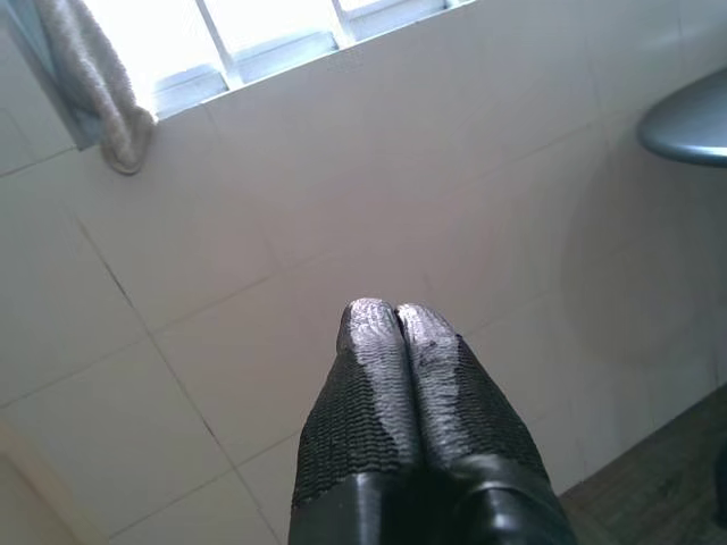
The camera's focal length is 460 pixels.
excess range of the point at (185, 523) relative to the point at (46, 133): 17cm
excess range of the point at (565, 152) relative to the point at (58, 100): 28cm
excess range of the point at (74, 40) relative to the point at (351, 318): 43cm
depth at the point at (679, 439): 97cm
